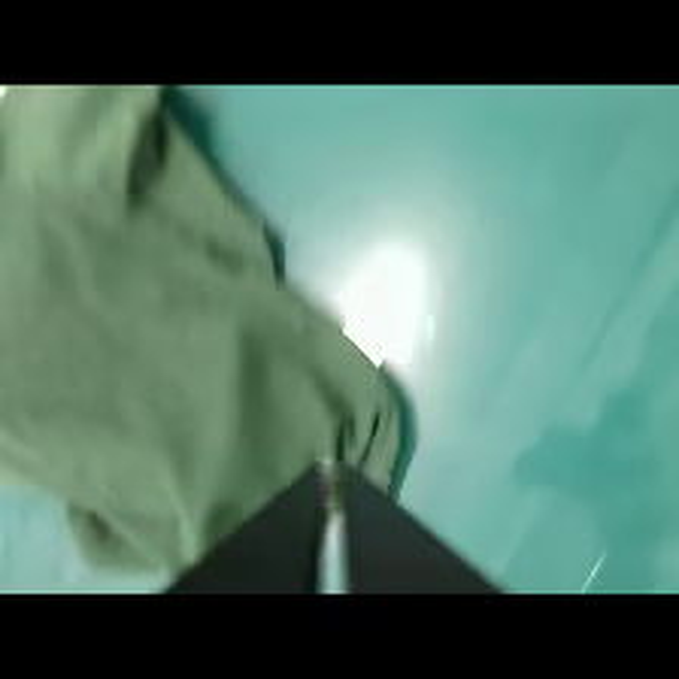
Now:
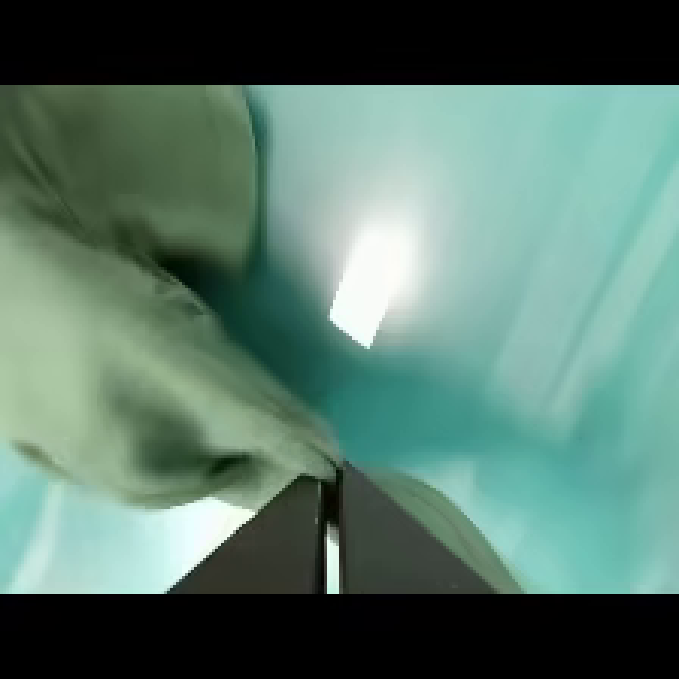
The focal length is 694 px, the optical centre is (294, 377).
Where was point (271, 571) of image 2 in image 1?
on the gripper
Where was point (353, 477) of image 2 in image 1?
on the gripper
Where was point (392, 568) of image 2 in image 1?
on the gripper
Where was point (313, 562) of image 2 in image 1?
on the gripper
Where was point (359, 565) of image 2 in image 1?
on the gripper
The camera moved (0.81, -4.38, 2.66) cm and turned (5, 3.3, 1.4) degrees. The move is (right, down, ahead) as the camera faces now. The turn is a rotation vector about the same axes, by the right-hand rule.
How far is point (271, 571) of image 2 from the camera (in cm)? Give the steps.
Match in image 1: it moves with the camera, so can't triangulate
Depth ≈ 11.0 cm
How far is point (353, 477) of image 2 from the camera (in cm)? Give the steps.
Match in image 1: it moves with the camera, so can't triangulate
Depth ≈ 15.7 cm
